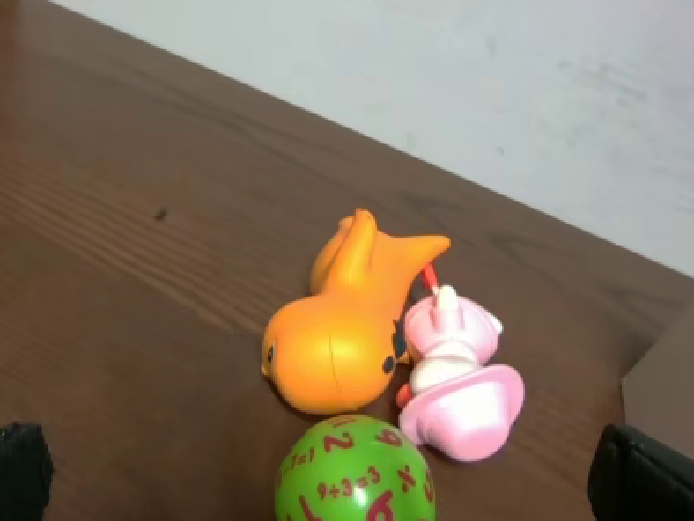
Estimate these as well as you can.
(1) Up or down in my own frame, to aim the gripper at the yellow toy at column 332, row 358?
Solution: down
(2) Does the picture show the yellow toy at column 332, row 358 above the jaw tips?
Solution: yes
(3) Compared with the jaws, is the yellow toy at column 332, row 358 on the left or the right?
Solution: right
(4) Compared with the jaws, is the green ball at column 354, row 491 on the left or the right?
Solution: right
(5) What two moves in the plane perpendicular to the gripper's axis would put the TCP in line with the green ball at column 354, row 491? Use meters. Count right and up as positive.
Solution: (0.017, -0.102)
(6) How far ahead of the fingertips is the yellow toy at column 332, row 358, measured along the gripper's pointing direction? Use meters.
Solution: 0.154
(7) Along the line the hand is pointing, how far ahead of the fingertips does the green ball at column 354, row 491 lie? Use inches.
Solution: 3.2
